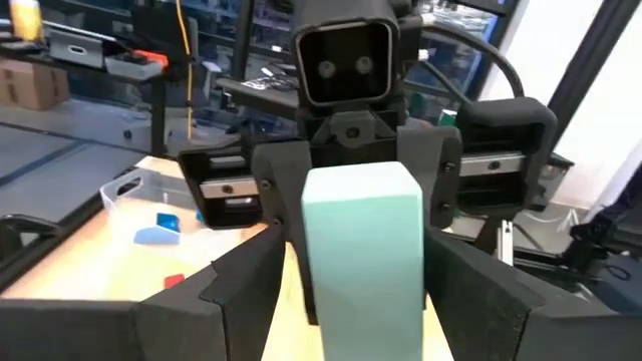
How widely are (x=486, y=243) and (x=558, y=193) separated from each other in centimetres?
302.3

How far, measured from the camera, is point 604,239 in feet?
2.118

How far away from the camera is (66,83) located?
3132 millimetres

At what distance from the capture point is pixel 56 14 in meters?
2.921

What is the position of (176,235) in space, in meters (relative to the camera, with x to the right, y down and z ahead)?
(-0.230, 0.080, 0.503)

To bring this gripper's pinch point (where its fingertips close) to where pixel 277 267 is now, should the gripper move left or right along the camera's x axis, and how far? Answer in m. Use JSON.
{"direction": "left", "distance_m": 0.024}

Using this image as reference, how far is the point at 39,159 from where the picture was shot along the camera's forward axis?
220.4 cm

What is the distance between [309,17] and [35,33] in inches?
92.34

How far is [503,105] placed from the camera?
16.5 cm

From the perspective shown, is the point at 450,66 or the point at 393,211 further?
the point at 450,66

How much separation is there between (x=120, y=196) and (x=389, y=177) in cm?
54.4

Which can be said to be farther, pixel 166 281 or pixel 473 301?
pixel 166 281

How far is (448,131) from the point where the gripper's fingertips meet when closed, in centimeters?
7.7

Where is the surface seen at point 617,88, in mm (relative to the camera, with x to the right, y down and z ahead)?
(2378, -769, 2600)

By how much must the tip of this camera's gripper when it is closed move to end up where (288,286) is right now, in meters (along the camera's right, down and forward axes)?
(-0.065, 0.140, 0.391)

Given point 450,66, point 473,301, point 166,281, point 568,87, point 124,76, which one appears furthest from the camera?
point 450,66

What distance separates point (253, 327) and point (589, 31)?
662 mm

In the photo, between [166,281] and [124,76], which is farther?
[124,76]

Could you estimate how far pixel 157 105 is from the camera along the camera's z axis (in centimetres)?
203.5

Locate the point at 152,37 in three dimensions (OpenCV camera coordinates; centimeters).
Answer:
(-116.8, -99.7, 219.2)

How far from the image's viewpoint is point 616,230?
2.077 feet

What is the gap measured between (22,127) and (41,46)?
4.253 feet

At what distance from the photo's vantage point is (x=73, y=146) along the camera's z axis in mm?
2456

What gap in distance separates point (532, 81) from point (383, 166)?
128.30 inches

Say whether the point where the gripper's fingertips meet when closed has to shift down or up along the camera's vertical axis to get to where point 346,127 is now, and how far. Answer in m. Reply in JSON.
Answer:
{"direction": "up", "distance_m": 0.047}

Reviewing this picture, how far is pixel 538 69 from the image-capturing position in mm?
2677

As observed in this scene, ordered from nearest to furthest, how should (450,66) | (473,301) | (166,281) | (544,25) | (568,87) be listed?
(473,301)
(166,281)
(568,87)
(544,25)
(450,66)
